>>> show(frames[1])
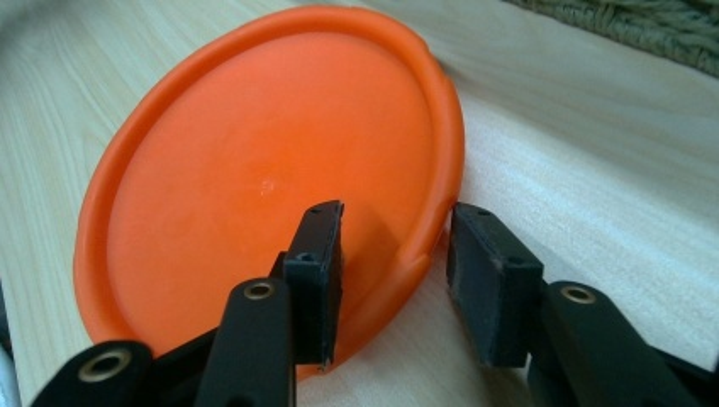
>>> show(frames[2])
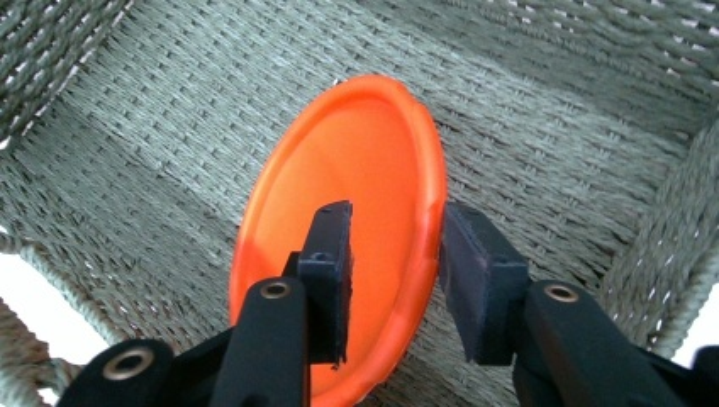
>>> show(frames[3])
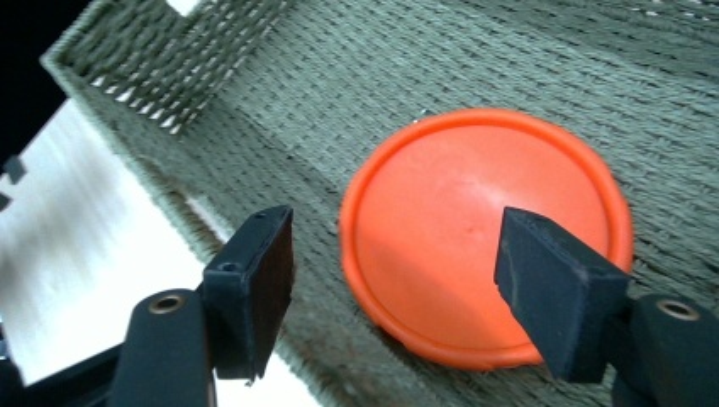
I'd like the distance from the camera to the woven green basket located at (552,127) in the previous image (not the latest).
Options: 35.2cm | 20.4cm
20.4cm
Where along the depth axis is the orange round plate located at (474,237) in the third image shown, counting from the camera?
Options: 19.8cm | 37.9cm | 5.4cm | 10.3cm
19.8cm
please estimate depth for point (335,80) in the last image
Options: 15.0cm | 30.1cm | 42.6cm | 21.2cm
30.1cm
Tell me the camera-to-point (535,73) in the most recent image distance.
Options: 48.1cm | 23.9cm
23.9cm
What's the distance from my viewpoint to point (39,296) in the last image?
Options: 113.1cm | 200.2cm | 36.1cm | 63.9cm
36.1cm
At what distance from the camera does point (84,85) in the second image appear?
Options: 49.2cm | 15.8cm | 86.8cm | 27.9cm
27.9cm
